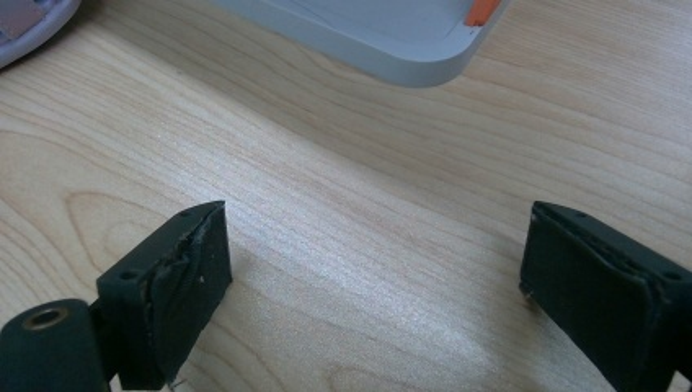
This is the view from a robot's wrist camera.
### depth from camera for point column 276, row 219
10.8 centimetres.

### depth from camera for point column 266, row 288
9.9 centimetres.

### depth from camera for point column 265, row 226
10.7 centimetres.

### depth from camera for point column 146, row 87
13.5 centimetres.

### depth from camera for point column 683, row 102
13.0 centimetres.

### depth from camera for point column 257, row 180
11.5 centimetres.

